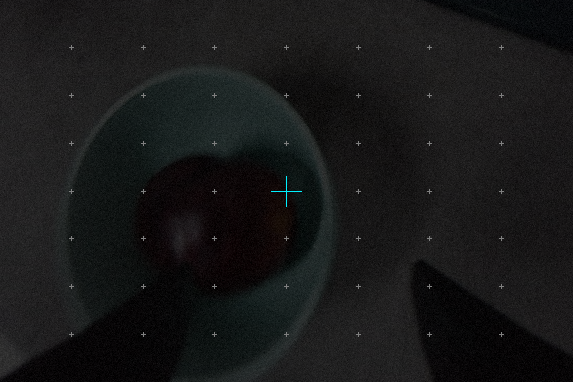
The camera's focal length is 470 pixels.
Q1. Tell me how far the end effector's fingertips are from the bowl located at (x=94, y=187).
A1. 12.0 centimetres away.

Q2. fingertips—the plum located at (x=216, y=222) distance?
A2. The plum located at (x=216, y=222) is 5.9 centimetres away.

